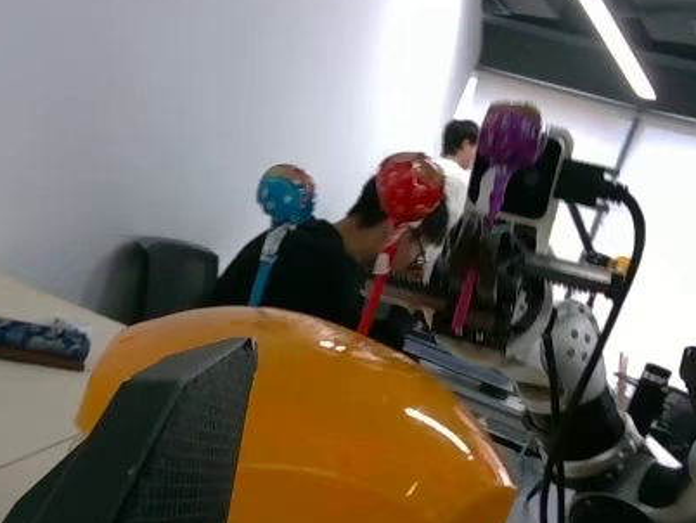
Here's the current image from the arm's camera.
Question: what is distance of the point at (168, 485) to the camera
Answer: 2.7 inches

Question: Which is further off, the point at (217, 435) or the point at (322, 506)?
Answer: The point at (322, 506)

Question: What's the depth to the point at (499, 129)?
Answer: 11.7 inches

Question: Estimate how far from the lens the point at (589, 352) is.
Answer: 15.4 inches

Question: farther from camera: the point at (444, 409) or the point at (573, 468)?
Answer: The point at (573, 468)

Question: How far is the point at (499, 129) from the point at (322, 506)?
Answer: 7.5 inches

